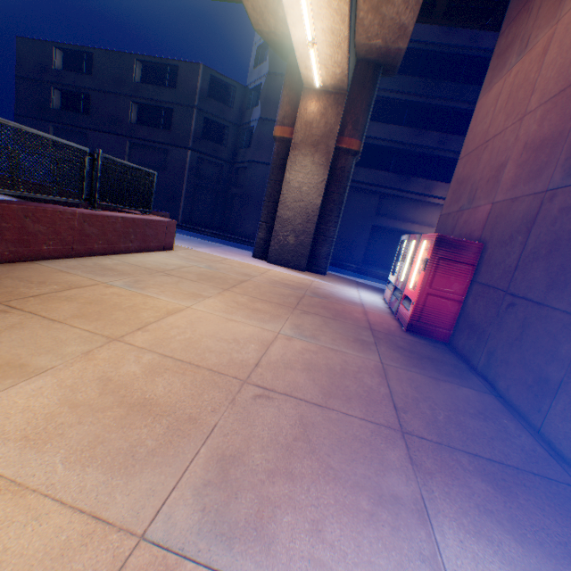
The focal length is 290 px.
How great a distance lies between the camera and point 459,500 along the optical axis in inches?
78.3

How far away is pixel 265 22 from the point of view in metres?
7.96

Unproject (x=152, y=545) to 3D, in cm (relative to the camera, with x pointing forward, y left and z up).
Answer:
(133, 62, -122)

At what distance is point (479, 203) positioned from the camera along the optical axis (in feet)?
19.5

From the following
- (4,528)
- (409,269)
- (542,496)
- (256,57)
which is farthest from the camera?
(256,57)

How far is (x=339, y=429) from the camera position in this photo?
2432mm

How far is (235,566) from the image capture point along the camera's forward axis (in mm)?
1329

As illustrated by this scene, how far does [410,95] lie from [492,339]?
67.2 ft

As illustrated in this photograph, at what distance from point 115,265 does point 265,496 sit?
5.64 m

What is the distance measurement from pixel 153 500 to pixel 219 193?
25.4 metres

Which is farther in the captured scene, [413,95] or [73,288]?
[413,95]

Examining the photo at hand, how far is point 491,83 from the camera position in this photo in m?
7.02

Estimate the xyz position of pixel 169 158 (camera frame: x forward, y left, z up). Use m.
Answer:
(22.78, 9.22, 10.14)

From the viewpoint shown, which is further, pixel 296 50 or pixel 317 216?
pixel 317 216

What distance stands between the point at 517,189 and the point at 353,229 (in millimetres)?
16810

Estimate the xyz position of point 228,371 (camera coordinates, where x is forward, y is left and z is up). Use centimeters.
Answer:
(293, 58, -88)

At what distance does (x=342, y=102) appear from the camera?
9.56m

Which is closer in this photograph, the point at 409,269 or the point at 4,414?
the point at 4,414

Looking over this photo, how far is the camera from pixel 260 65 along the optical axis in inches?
893

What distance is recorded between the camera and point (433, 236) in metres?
5.64

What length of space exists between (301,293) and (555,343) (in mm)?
4830

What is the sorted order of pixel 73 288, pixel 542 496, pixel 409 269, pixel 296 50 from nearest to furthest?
pixel 542 496, pixel 73 288, pixel 409 269, pixel 296 50

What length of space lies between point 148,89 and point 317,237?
21.2m
